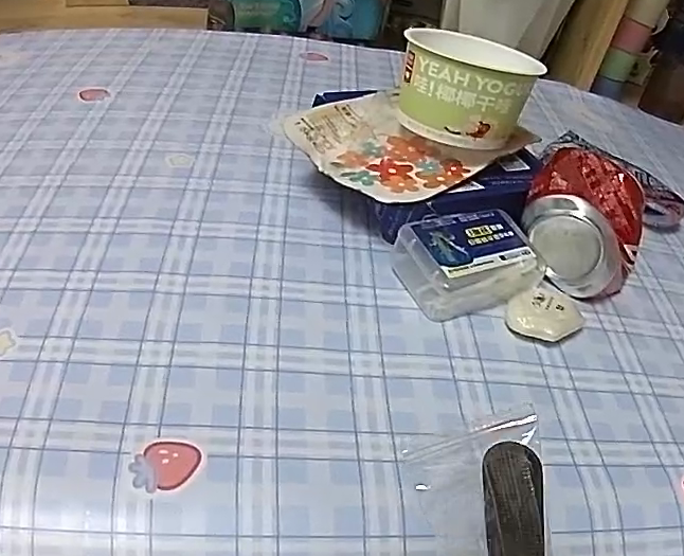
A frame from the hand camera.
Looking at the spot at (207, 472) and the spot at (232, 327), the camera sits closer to the spot at (207, 472).
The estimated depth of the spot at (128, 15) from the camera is 79 cm.
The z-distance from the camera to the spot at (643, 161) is 60 cm.
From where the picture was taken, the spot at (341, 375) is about 31 cm away.
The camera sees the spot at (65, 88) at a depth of 53 cm.
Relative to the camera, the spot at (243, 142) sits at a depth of 47 cm.
